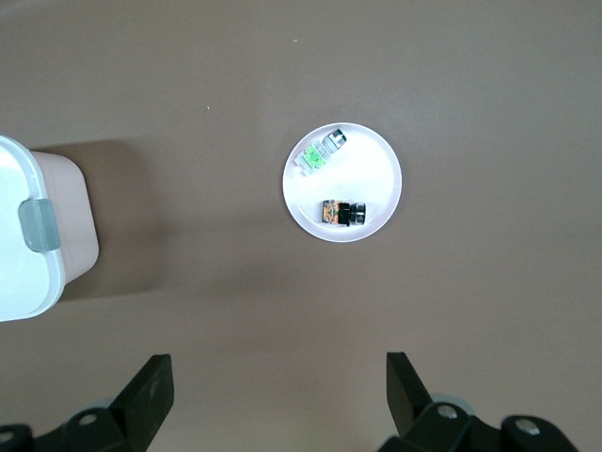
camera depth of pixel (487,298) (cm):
60.6
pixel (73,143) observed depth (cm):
58.0
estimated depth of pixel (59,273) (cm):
46.5
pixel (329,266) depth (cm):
60.4
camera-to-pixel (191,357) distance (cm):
63.7
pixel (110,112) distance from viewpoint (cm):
57.1
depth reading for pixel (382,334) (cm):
62.2
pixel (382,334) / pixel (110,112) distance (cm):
57.4
